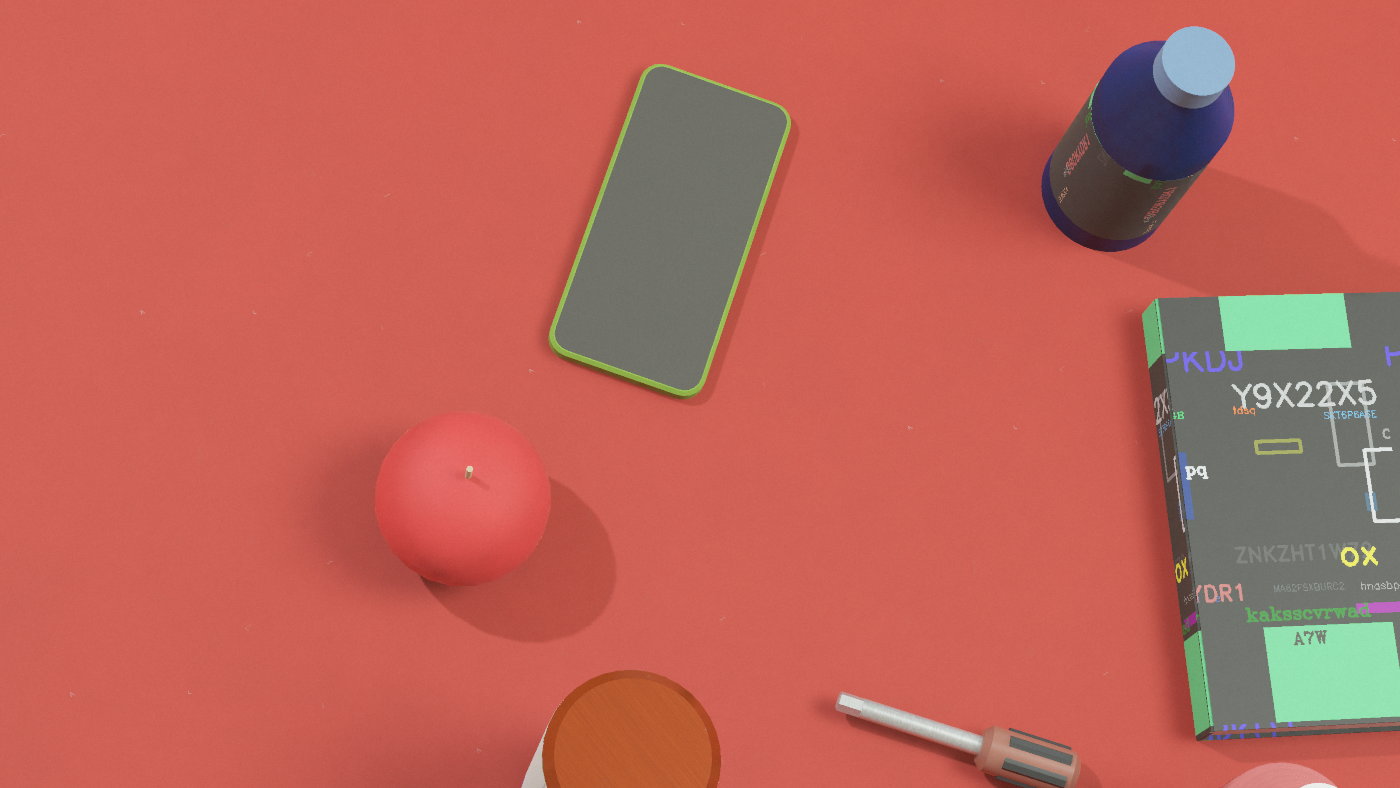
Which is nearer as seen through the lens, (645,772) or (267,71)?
(645,772)

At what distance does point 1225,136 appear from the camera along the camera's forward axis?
1199 mm

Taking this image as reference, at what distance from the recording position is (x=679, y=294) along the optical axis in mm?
1243

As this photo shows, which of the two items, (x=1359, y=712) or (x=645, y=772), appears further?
(x=1359, y=712)

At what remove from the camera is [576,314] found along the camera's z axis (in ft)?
4.048

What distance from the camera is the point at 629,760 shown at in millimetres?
1063

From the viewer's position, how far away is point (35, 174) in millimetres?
1228

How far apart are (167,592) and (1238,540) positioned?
0.446 meters

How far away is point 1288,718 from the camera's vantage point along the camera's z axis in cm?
120.9

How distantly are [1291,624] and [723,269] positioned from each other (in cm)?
28.2

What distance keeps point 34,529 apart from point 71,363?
7.2 cm

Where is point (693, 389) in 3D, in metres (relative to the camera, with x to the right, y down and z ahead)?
(-0.003, -0.002, 1.231)

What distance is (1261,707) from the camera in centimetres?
120.8

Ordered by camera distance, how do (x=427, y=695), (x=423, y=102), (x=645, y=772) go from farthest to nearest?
(x=423, y=102) > (x=427, y=695) > (x=645, y=772)

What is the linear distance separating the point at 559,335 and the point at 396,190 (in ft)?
0.315

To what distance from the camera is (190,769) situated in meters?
1.161

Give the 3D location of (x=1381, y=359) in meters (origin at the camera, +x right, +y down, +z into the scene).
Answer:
(0.295, -0.015, 1.265)
